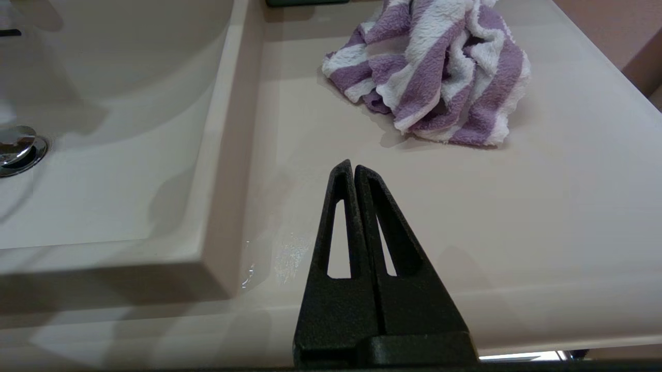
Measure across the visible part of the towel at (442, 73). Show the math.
Physical size ≈ 17.1 cm
Edges: (323, 73), (530, 73)
Apparent size = 530 − 323 = 207 px
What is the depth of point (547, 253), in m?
0.213
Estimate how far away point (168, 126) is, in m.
0.352
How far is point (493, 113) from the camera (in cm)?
26.1
